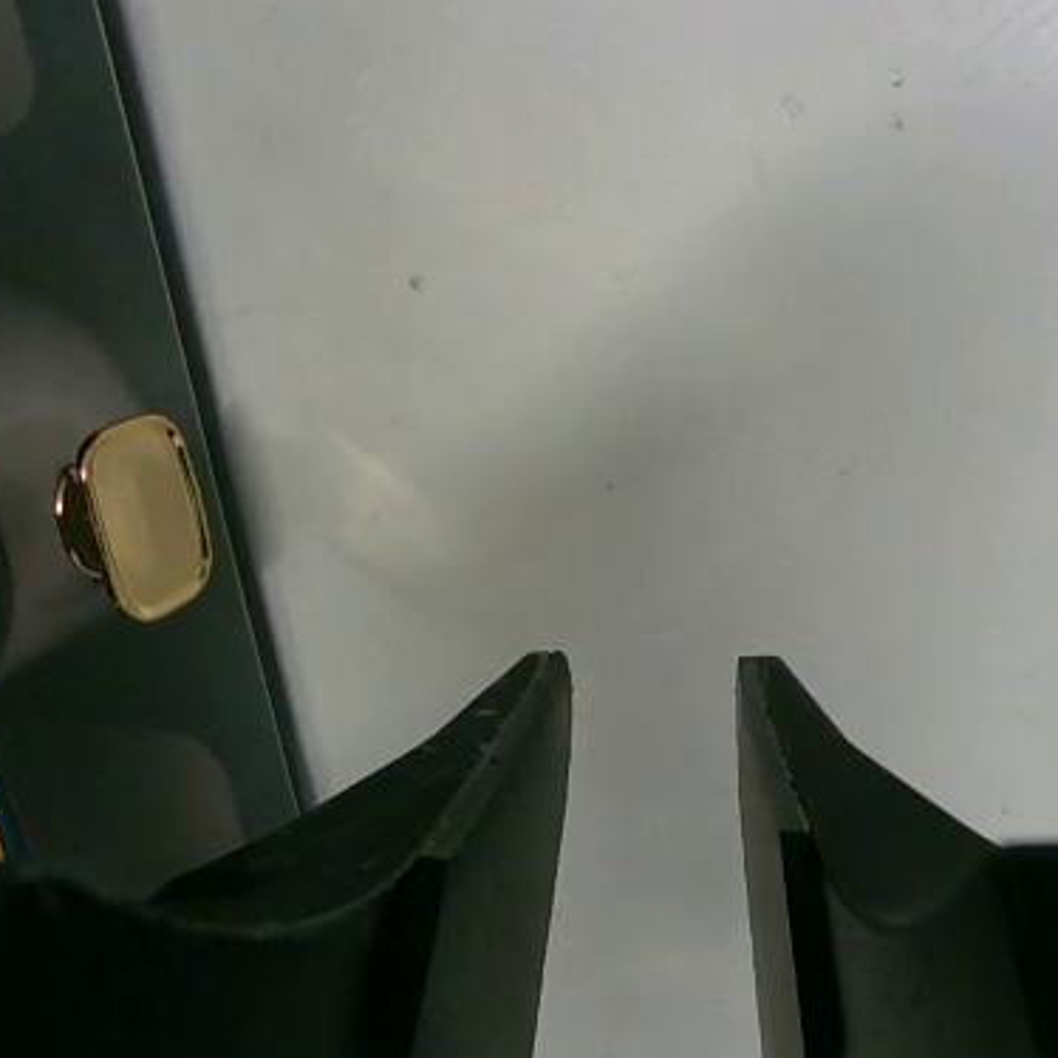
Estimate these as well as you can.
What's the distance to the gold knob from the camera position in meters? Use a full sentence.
The picture puts the gold knob at a depth of 0.207 meters.
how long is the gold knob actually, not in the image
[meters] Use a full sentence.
The overall length of the gold knob works out to 0.038 meters.
